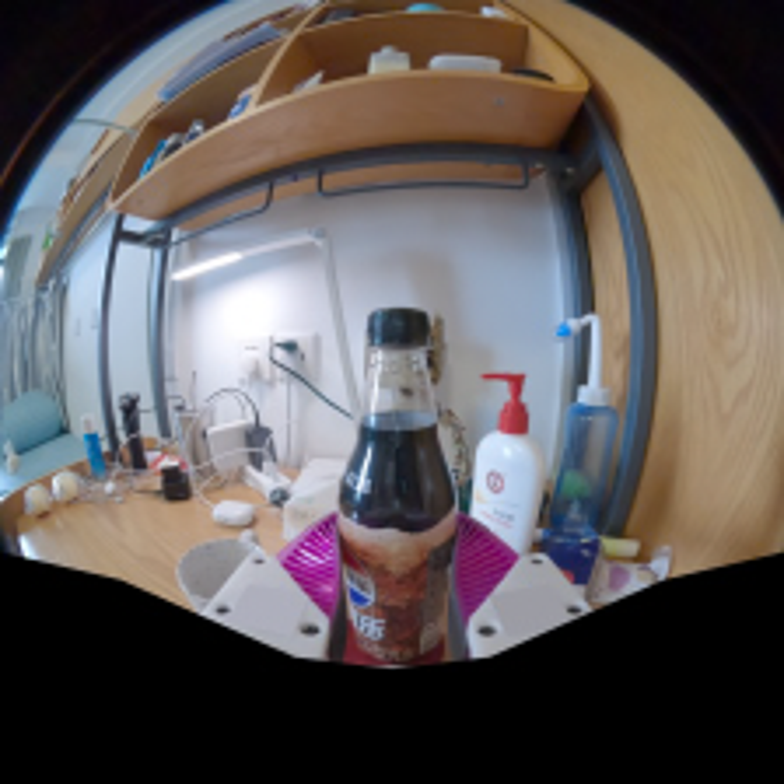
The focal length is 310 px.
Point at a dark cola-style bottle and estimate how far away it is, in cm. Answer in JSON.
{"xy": [397, 516], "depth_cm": 9.8}
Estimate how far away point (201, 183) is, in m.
0.34
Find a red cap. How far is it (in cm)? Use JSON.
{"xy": [512, 421], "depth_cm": 24.7}
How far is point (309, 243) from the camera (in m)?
0.50
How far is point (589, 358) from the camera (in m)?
0.39
